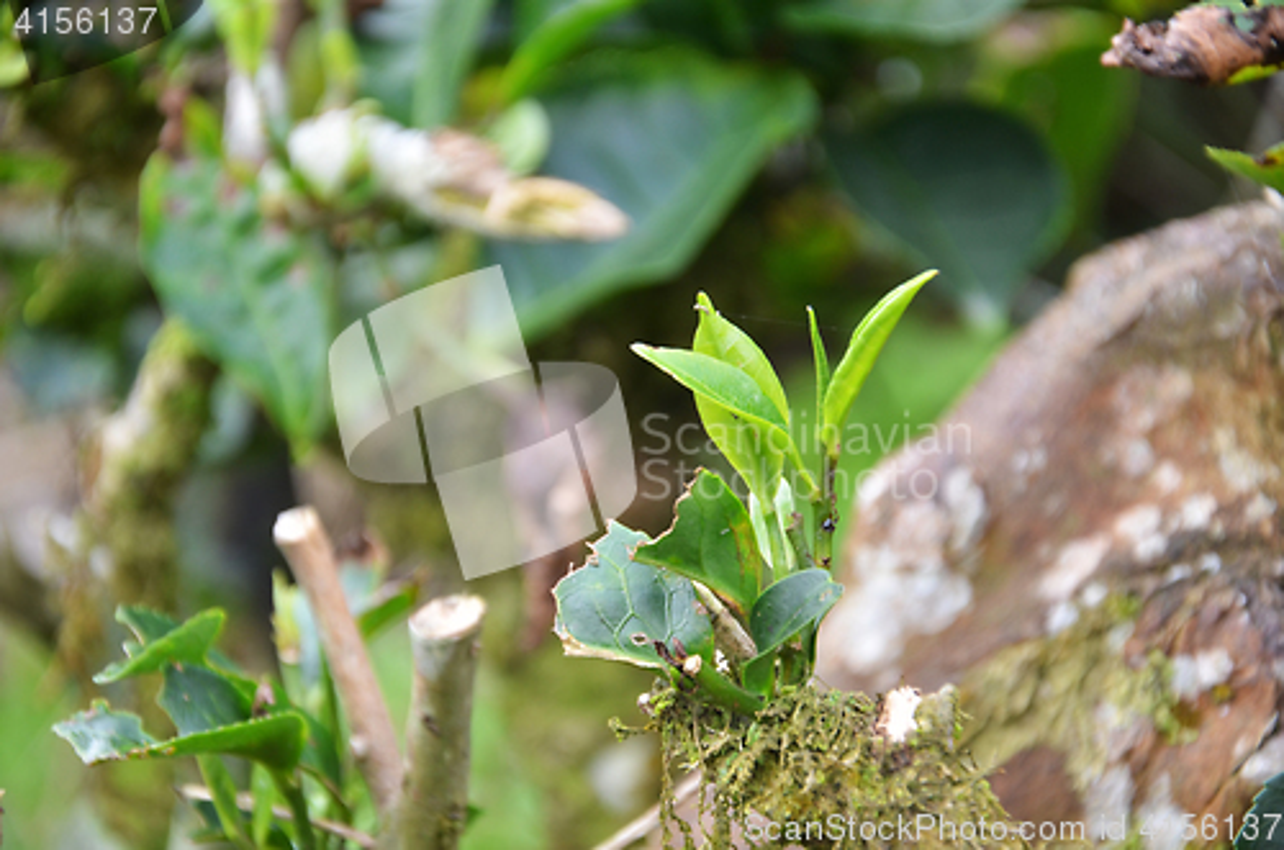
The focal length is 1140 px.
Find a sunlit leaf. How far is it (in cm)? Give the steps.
Pixel: (142, 745)
Opposite edges: (55, 733), (301, 743)
Span in pixels = √((301 - 55)² + (743 - 733)²) = 246 px
Physical span ≈ 5.6 cm
Distance = focal length · physical span / span in pixels = 1140 · 5.6 / 246 = 26.0 cm
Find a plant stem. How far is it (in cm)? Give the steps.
Pixel: (342, 653)
Opposite edges: (294, 509), (391, 810)
Span in pixels = √((391 - 294)² + (810 - 509)²) = 316 px
Physical span ≈ 8.0 cm
Distance = focal length · physical span / span in pixels = 1140 · 8.0 / 316 = 28.9 cm
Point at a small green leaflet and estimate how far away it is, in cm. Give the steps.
Pixel: (712, 543)
Opposite edges: (681, 496), (751, 607)
Span in pixels = √((751 - 681)² + (607 - 496)²) = 131 px
Physical span ≈ 2.6 cm
Distance = focal length · physical span / span in pixels = 1140 · 2.6 / 131 = 22.6 cm
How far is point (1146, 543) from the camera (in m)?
0.32
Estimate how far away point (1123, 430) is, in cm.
34.7
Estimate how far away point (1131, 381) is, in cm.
35.2
